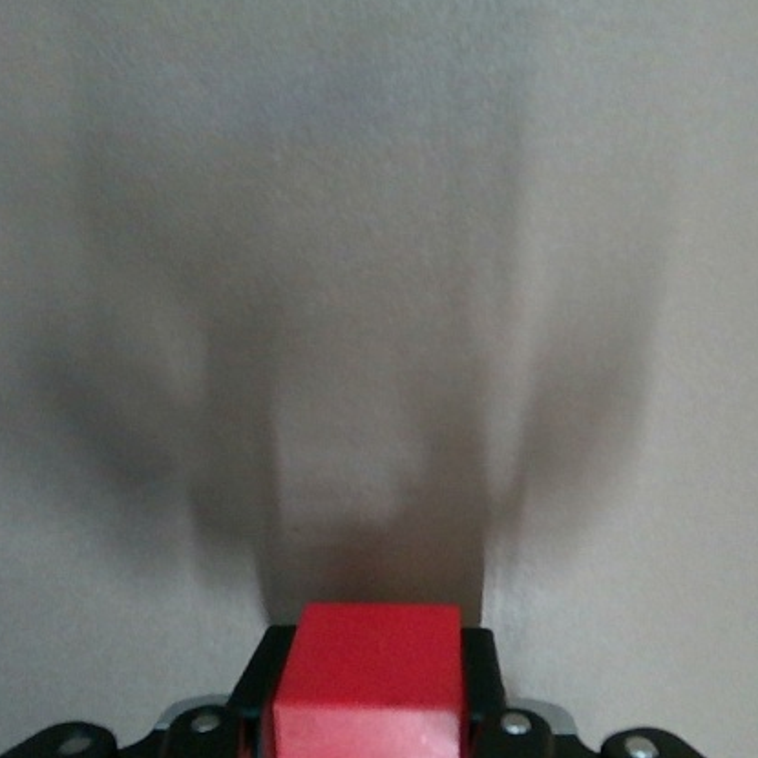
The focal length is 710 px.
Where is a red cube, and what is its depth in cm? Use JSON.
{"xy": [368, 711], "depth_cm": 11.9}
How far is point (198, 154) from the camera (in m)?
0.137
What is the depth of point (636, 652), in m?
0.166
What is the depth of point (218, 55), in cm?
13.4
